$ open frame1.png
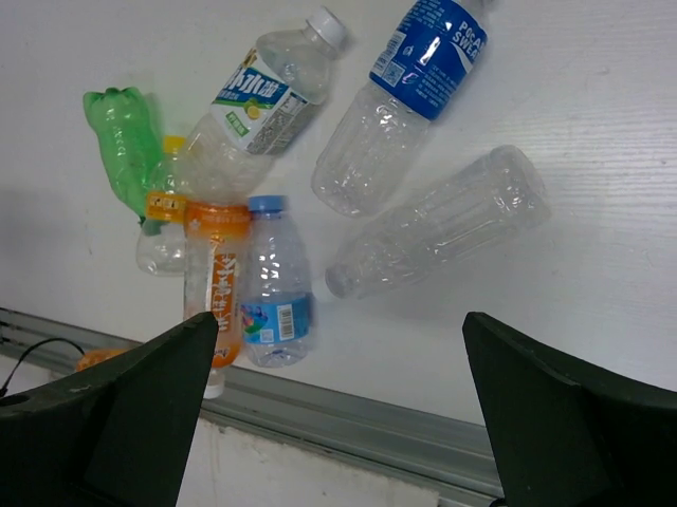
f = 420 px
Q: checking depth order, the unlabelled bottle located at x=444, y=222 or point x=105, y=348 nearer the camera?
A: The closer one is the unlabelled bottle located at x=444, y=222.
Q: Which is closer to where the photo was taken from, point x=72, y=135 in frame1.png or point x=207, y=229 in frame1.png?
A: Point x=207, y=229 in frame1.png.
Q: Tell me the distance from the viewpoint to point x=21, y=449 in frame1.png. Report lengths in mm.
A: I'd estimate 61 mm.
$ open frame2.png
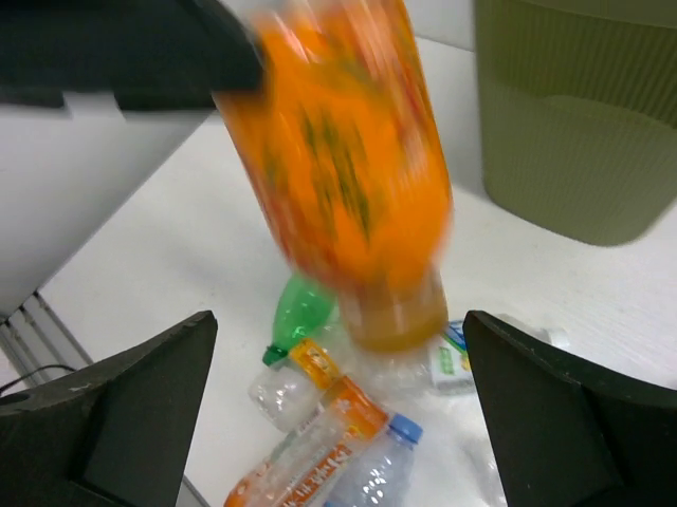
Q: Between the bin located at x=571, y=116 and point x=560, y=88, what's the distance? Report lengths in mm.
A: About 29 mm apart.
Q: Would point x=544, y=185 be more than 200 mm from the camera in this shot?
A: Yes
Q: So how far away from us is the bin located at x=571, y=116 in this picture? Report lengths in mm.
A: It's 324 mm away.
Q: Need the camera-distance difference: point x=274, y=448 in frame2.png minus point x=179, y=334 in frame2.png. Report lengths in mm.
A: My estimate is 326 mm.
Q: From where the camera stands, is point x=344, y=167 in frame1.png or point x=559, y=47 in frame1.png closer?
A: Point x=559, y=47 in frame1.png is nearer.
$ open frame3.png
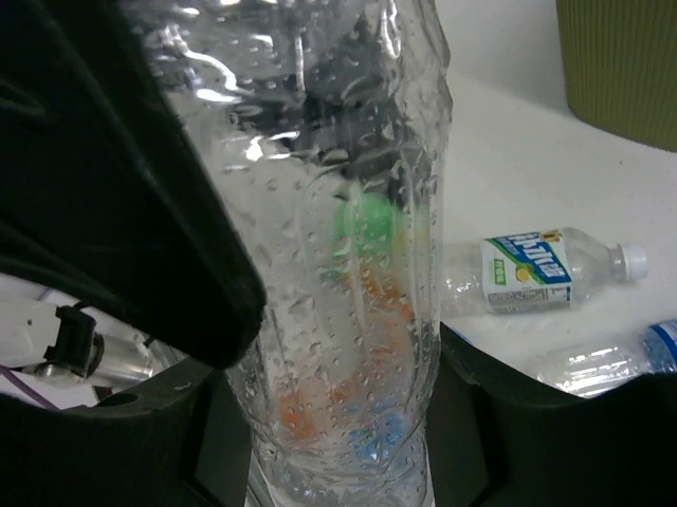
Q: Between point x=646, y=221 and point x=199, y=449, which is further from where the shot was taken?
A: I think point x=646, y=221.
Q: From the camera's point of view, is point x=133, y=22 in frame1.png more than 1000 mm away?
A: No
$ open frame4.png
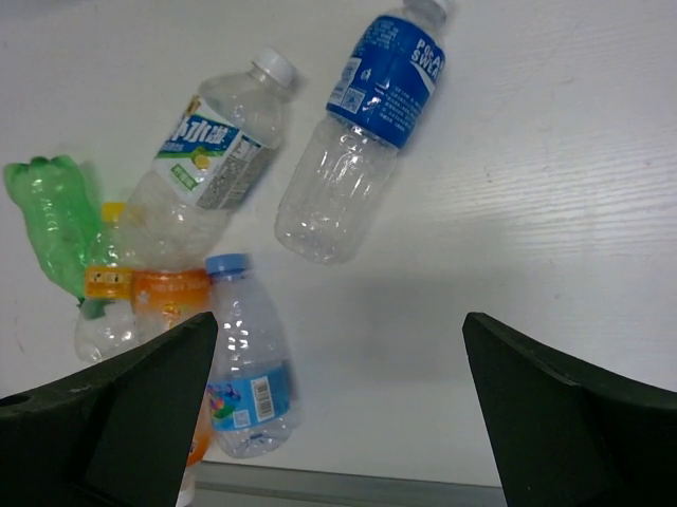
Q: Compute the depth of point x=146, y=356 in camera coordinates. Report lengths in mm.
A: Somewhere near 102 mm.
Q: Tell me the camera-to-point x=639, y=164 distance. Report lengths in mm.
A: Point x=639, y=164 sits about 274 mm away.
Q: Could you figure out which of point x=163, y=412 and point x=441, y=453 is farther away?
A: The farther one is point x=441, y=453.
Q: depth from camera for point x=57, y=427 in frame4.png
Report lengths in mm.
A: I'd say 68 mm.
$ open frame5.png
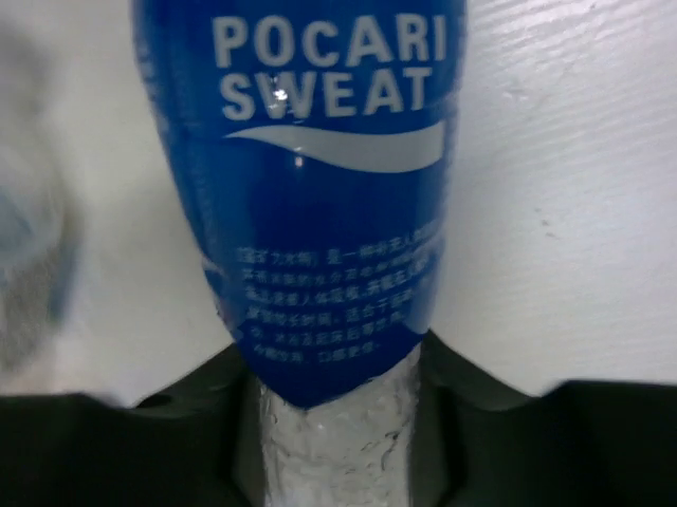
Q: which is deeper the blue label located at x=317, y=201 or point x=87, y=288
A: I think point x=87, y=288.
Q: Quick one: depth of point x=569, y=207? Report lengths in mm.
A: Roughly 132 mm.
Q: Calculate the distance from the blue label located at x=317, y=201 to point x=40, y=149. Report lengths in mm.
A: About 140 mm apart.
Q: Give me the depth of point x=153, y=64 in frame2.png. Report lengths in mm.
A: I'd estimate 101 mm.
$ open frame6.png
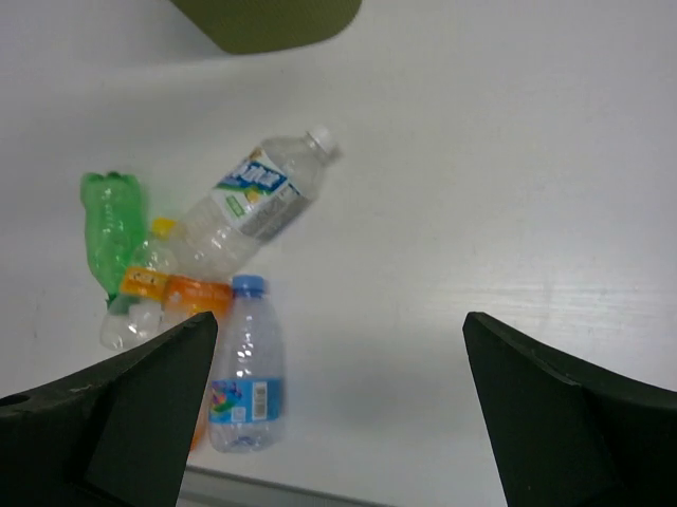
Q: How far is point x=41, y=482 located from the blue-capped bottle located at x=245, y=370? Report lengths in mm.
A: The distance is about 345 mm.
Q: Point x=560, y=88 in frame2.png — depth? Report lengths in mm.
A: Somewhere near 307 mm.
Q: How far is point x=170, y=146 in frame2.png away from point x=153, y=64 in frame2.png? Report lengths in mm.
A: It's about 711 mm.
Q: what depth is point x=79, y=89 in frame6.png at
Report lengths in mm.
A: The camera is 568 mm from point x=79, y=89 in frame6.png.
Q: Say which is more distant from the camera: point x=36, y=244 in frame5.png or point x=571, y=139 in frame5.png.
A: Point x=36, y=244 in frame5.png.
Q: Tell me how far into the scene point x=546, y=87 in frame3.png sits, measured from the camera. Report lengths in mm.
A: About 494 mm from the camera.
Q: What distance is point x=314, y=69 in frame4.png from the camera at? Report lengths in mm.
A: Roughly 343 mm.
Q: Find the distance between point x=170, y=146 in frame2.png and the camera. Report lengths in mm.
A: 743 mm, roughly.
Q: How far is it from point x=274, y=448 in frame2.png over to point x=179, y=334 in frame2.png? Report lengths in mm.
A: I get 376 mm.
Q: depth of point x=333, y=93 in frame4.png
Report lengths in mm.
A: Its depth is about 282 mm.
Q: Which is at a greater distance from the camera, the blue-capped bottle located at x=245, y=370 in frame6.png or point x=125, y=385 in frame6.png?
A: Looks like the blue-capped bottle located at x=245, y=370 in frame6.png.
